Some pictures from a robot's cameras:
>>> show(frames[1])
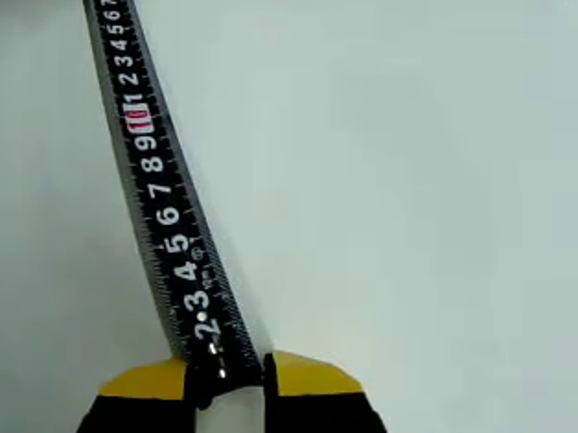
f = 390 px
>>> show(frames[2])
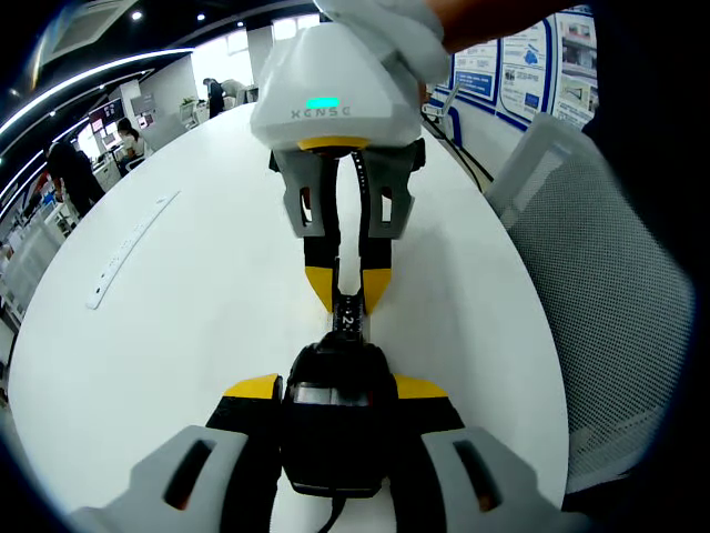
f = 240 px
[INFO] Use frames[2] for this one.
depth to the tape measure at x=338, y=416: 7.3 centimetres.
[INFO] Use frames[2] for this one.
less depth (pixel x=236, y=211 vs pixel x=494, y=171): Pixel x=236, y=211.
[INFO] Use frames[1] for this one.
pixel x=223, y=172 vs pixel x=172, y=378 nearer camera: Pixel x=172, y=378.
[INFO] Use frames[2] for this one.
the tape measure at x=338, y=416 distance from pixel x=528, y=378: 17.6 centimetres.
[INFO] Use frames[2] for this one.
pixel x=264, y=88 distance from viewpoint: 6.3 centimetres.
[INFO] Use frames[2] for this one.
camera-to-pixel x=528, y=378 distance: 13.7 centimetres.
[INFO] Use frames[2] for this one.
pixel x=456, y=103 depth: 219.8 centimetres.
